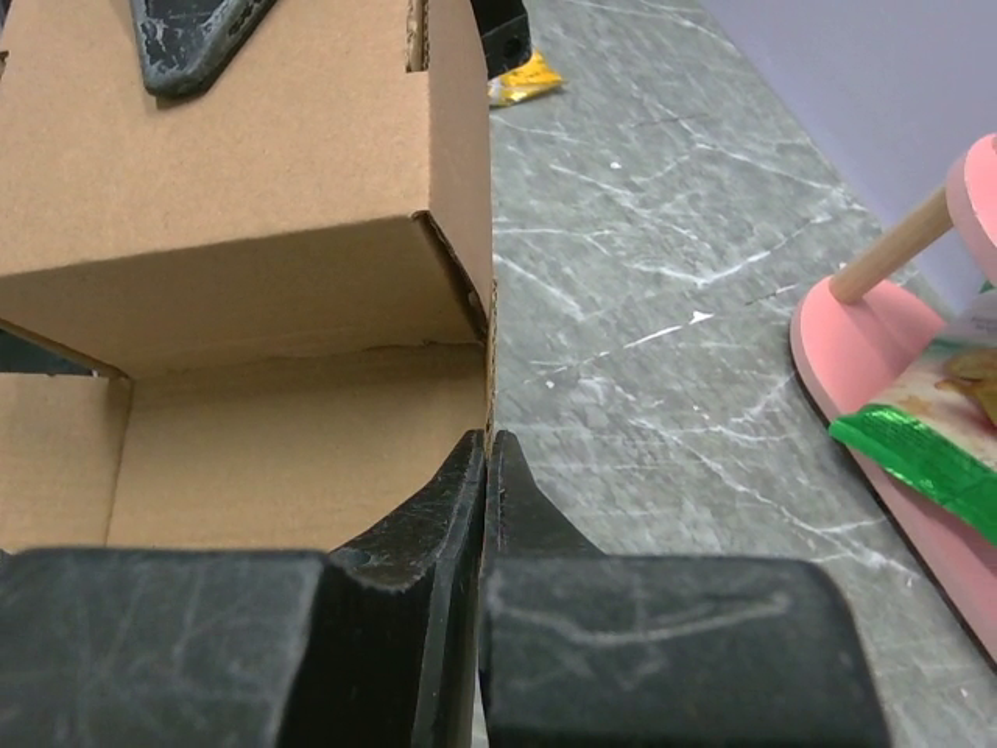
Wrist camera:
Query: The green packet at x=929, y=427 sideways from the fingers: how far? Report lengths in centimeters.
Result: 30.4 cm right
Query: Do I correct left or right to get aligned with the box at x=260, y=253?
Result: Left
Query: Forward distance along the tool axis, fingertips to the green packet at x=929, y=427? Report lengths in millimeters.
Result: 168 mm
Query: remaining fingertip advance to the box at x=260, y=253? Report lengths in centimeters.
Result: 1.4 cm
